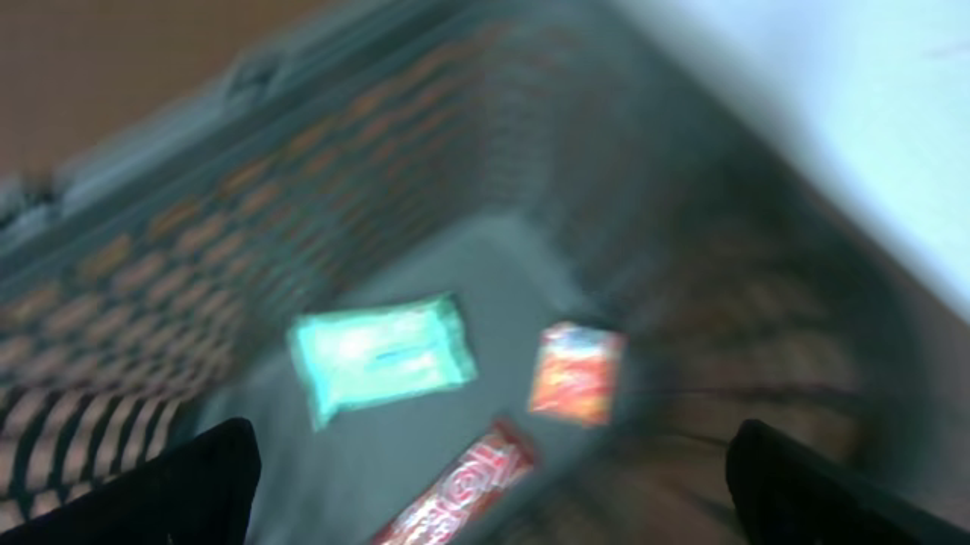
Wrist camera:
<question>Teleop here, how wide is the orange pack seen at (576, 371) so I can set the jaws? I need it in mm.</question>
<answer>68 millimetres.</answer>
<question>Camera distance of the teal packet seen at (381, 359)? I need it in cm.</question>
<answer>41.6 centimetres.</answer>
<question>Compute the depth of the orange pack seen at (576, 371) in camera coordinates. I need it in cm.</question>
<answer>41.1 centimetres.</answer>
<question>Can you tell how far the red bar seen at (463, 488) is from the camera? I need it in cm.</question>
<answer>39.2 centimetres.</answer>
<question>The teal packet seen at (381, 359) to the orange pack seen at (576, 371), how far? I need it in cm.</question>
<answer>16.5 centimetres.</answer>
